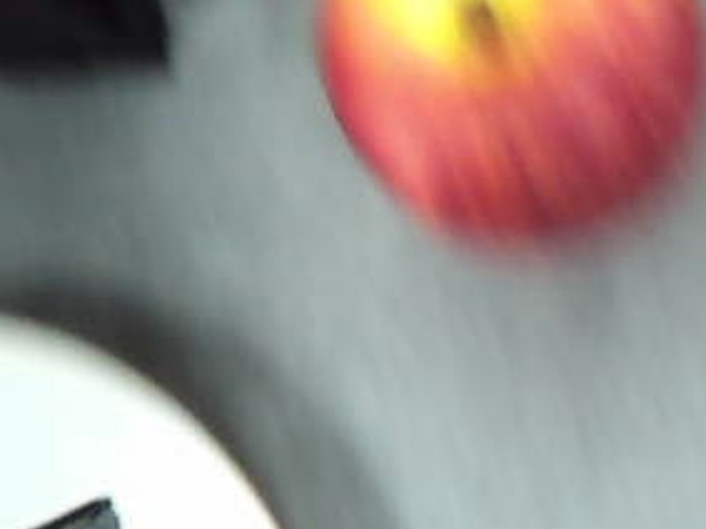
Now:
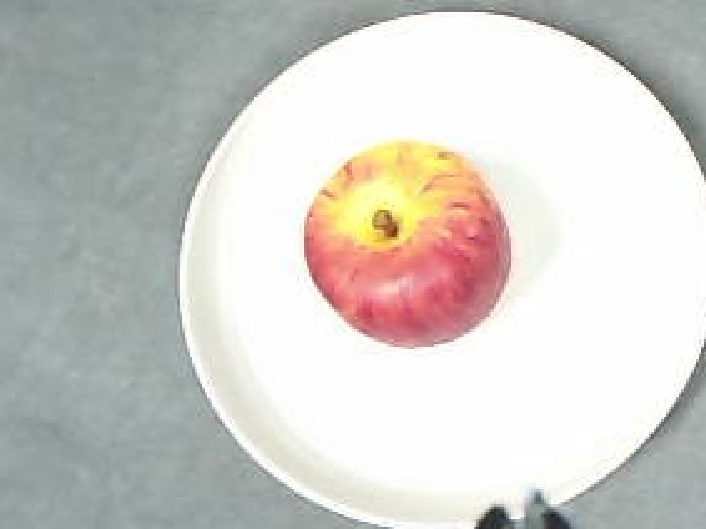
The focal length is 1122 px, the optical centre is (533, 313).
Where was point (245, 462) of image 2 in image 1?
out of view
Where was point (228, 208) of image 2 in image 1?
out of view
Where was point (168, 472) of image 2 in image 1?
out of view
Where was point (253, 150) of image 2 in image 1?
out of view
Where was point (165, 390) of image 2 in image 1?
out of view
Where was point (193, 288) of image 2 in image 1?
out of view
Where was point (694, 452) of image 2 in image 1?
out of view
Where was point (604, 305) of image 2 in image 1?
out of view
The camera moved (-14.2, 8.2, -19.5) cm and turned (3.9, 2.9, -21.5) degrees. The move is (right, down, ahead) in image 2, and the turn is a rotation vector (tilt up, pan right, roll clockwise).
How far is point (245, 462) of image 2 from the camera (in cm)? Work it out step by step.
Match in image 1: out of view, so can't triangulate
Depth by eye ≈ 43.3 cm
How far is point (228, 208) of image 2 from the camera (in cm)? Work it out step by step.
Match in image 1: out of view, so can't triangulate
Depth by eye ≈ 43.8 cm
